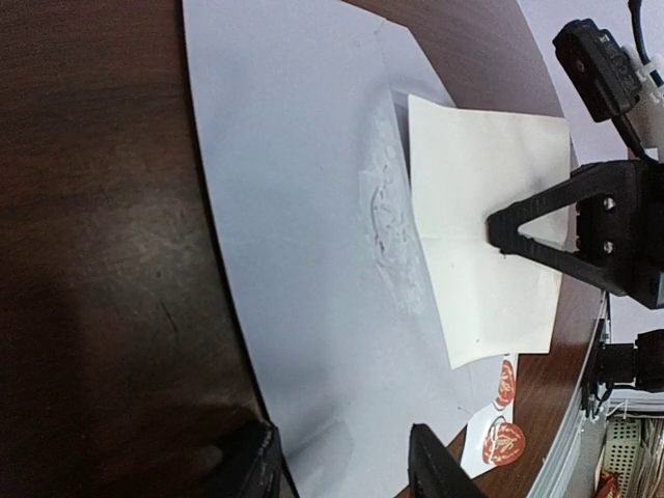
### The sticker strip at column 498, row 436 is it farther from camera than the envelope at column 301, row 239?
yep

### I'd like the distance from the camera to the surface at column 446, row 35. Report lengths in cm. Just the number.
21.2

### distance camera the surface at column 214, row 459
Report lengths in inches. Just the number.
3.3

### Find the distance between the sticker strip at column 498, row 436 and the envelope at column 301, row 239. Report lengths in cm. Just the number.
17.9

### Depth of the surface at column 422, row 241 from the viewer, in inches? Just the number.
5.9

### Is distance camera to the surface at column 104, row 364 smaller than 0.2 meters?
yep

